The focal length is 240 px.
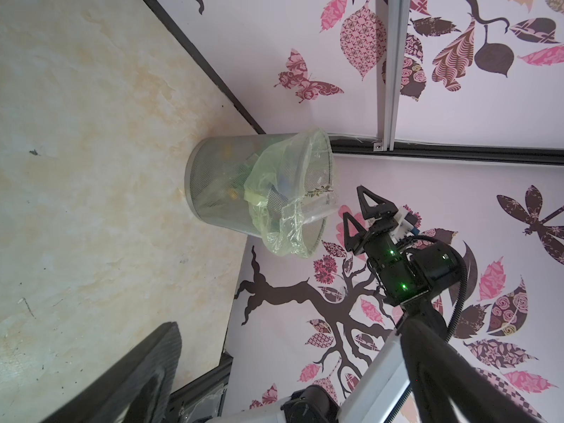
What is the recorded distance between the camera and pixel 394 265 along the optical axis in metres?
0.429

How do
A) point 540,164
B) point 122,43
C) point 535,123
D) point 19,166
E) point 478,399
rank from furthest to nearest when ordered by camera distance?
point 540,164
point 535,123
point 122,43
point 19,166
point 478,399

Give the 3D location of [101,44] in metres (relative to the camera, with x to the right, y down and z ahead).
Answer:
(-0.275, -0.239, 0.358)

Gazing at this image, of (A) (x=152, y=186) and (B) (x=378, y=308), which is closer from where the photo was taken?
(A) (x=152, y=186)

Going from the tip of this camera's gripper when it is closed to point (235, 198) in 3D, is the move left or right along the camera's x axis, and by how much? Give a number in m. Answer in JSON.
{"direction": "left", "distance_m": 0.095}

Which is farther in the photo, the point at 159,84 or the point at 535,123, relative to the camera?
the point at 535,123

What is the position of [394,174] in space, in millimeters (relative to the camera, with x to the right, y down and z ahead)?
(370, -114, 757)

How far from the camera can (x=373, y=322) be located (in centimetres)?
69.2

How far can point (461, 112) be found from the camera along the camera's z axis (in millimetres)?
555

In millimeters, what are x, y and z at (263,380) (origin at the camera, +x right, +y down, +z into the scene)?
(-56, 502, 777)

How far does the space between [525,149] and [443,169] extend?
19.6cm

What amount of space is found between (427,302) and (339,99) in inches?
19.95

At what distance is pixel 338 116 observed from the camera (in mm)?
716

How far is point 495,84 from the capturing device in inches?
17.99

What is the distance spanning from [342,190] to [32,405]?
2.588 ft

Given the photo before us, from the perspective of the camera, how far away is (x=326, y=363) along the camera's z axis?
2.353 ft

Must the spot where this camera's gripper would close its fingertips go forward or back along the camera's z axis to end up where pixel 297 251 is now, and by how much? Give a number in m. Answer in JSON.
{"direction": "forward", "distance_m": 0.341}

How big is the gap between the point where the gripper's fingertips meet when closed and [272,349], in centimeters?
78.4

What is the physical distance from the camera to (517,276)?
1.942 feet

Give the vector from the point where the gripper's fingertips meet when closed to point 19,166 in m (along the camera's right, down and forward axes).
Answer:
(-0.328, -0.099, 0.205)

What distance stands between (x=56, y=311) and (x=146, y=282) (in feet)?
0.459

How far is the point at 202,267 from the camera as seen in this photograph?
633 mm

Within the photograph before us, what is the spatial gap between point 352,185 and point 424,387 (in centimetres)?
75.6

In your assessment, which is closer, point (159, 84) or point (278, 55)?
point (159, 84)

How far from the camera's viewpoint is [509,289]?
0.593 metres

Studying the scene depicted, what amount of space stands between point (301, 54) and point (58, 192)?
1.665ft

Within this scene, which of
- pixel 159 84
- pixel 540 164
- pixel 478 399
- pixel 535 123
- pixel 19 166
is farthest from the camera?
pixel 540 164
